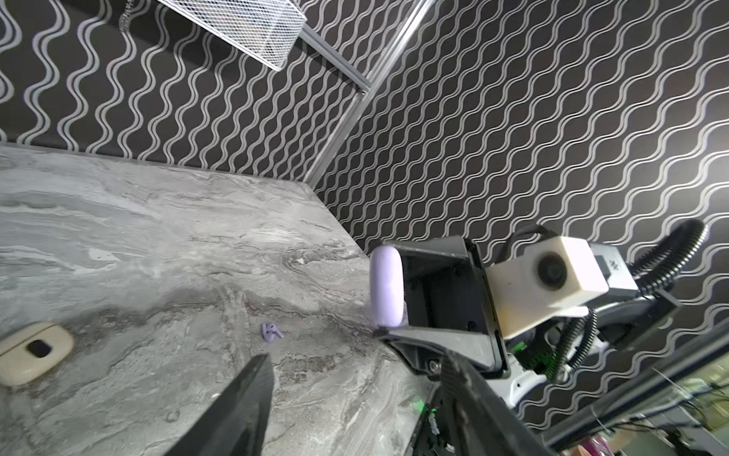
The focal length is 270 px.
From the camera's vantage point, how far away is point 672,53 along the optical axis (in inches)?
22.06

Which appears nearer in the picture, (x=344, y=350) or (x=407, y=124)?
(x=344, y=350)

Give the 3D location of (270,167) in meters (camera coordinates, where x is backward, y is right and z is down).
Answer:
(-0.870, -0.311, -0.190)

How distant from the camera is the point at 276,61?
495mm

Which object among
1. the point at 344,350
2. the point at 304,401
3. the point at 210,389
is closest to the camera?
the point at 210,389

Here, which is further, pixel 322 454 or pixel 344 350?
pixel 344 350

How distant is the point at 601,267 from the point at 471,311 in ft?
0.27

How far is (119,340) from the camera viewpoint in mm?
322

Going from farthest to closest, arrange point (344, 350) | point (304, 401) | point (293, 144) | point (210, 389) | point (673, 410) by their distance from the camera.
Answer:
point (293, 144), point (673, 410), point (344, 350), point (304, 401), point (210, 389)

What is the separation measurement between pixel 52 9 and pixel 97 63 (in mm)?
76

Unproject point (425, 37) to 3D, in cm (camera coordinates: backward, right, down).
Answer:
(-83.3, 19.6, -57.1)

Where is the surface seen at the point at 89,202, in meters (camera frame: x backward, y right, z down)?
(-0.414, -0.437, -0.039)

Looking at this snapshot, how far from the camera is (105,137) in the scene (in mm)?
507

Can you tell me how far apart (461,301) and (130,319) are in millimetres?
405

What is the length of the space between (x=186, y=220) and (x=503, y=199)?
76.4 cm

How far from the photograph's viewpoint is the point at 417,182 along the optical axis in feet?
2.81

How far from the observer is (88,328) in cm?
31.1

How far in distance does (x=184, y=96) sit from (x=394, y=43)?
25.51 inches

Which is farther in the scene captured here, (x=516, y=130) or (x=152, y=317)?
(x=516, y=130)

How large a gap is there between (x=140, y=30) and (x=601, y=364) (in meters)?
1.16

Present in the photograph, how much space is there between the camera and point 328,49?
68.6cm

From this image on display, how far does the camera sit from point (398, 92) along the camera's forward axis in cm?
88.5

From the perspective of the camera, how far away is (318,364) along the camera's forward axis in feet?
1.58
